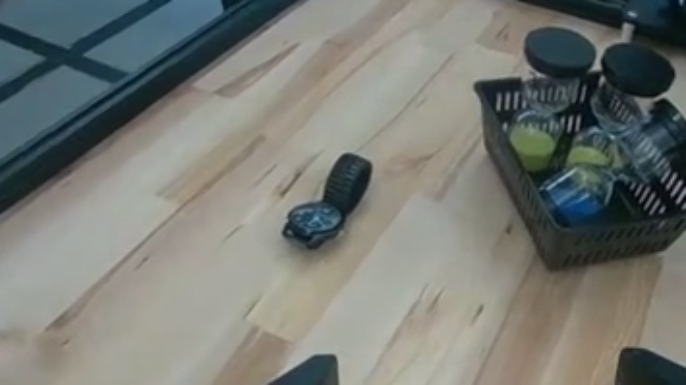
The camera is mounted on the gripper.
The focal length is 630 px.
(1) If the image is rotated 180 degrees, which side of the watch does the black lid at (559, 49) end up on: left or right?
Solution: left
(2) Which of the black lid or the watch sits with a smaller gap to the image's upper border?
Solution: the black lid
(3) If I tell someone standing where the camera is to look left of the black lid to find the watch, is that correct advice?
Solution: yes
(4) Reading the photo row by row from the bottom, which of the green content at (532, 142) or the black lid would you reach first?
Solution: the green content
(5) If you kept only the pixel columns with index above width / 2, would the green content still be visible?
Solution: yes
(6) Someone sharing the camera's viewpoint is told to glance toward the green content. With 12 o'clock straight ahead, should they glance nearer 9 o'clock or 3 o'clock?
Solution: 3 o'clock
